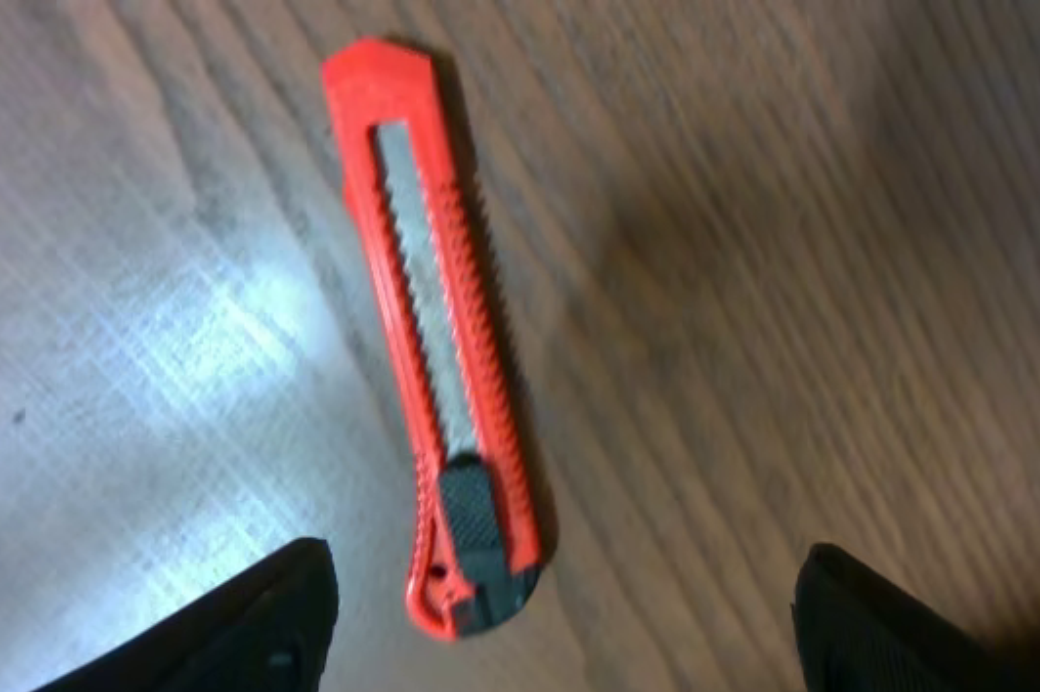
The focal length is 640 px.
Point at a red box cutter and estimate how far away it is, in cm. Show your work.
Position in the image: (476, 536)
Endpoints: (389, 45), (482, 630)
Size in pixels = √((482 − 389)² + (630 − 45)²) = 592 px
True size ≈ 14.4 cm
Distance = focal length × true size / size in pixels = 640 × 14.4 / 592 = 15.6 cm
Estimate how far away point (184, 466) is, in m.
0.17
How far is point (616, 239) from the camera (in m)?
0.15
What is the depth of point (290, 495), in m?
0.17
